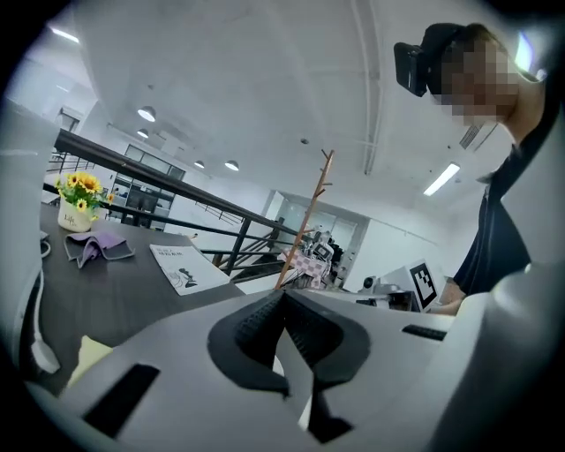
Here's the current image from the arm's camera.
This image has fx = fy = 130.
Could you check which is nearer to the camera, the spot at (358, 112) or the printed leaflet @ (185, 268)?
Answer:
The printed leaflet @ (185, 268), I think.
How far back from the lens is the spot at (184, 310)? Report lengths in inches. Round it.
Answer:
The camera is 9in from the spot at (184, 310).
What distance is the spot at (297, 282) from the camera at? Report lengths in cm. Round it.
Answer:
It's 275cm away.
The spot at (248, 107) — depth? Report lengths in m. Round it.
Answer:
Estimated at 2.53m.
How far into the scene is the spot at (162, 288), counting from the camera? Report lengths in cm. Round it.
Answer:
Maybe 24cm.
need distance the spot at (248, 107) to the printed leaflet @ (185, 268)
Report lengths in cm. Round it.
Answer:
About 372cm apart.
